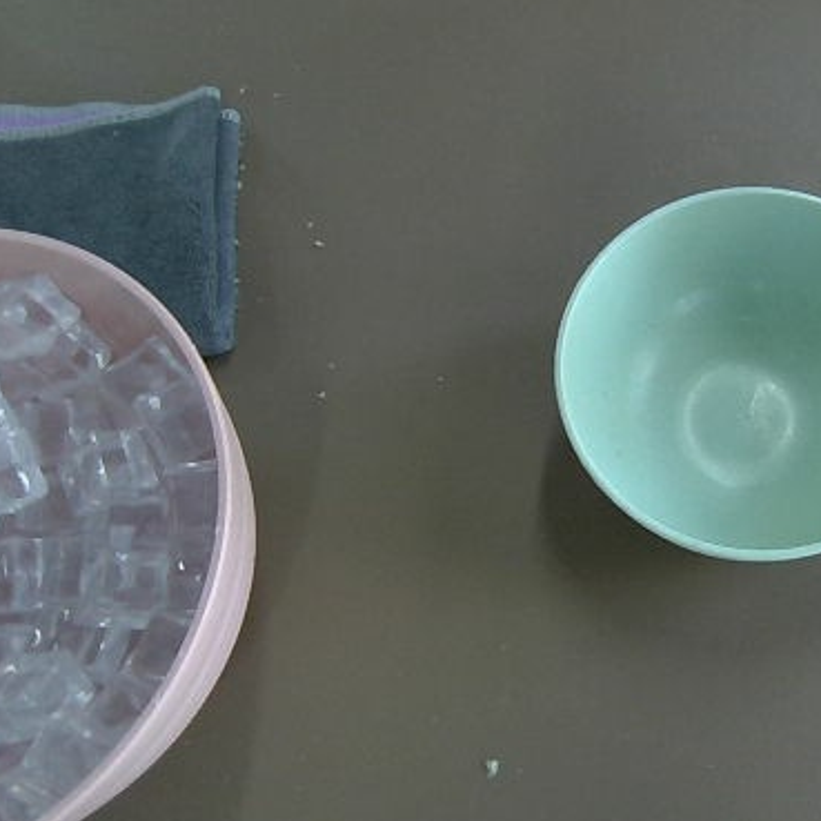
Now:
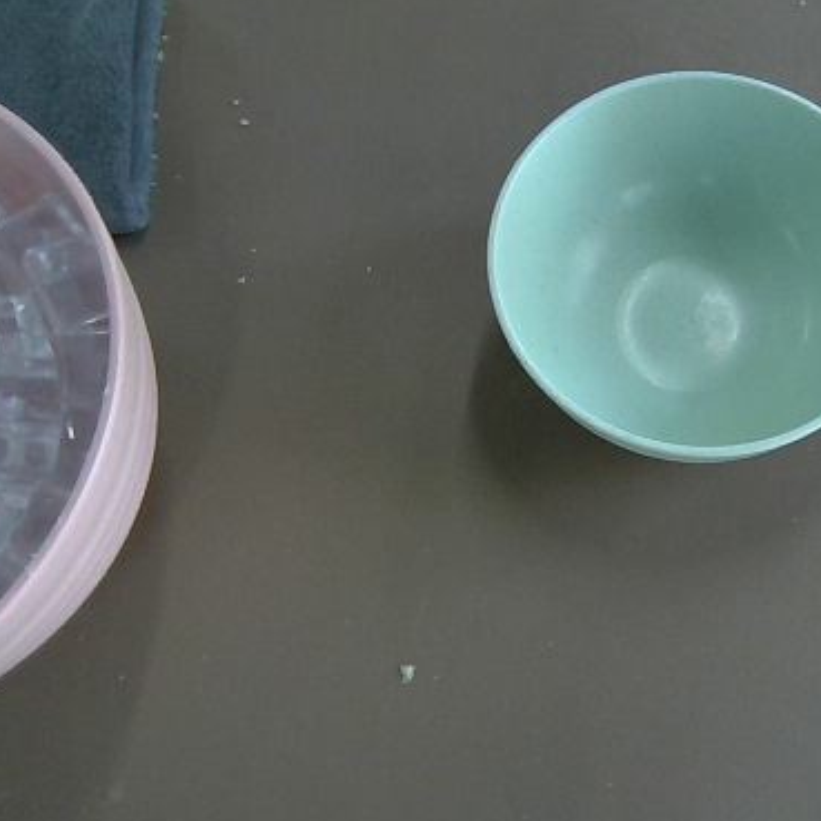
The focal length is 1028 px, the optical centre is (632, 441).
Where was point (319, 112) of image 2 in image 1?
[387, 231]
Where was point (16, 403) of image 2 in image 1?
[128, 531]
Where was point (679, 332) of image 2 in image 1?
[736, 429]
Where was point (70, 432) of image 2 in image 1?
[181, 562]
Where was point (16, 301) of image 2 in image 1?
[123, 434]
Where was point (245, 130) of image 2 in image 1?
[320, 251]
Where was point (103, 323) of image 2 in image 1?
[208, 458]
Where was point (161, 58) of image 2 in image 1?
[240, 187]
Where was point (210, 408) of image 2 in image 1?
[298, 518]
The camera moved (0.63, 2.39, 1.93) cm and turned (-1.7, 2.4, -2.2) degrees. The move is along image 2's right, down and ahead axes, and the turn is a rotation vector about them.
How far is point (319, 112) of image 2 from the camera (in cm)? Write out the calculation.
Same point in image 1: (387, 231)
Lens distortion: small
Corrected for the turn = (387, 231) rotated by (1.7, -2.4, 2.2) degrees = (348, 186)
Shift in y = 186 - 112 = 74 px
Pixels from centre = 186 - 441 = -255 px
Depth = (focal length × move down - pixels from centre × move ahead) / shift = (1028 × 2.39 - (-255) × 1.93) / 74 = (2456.92 - (-492.15)) / 74 = 2949.07 / 74 = 39.9 cm
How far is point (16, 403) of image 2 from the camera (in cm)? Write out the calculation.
Same point in image 1: (128, 531)
Lens distortion: small
Corrected for the turn = (128, 531) rotated by (1.7, -2.4, 2.2) degrees = (72, 481)
Shift in y = 481 - 403 = 78 px
Pixels from centre = 481 - 441 = 40 px
Depth = (focal length × move down - pixels from centre × move ahead) / shift = (1028 × 2.39 - 40 × 1.93) / 78 = (2456.92 - 77.2) / 78 = 2379.72 / 78 = 30.5 cm
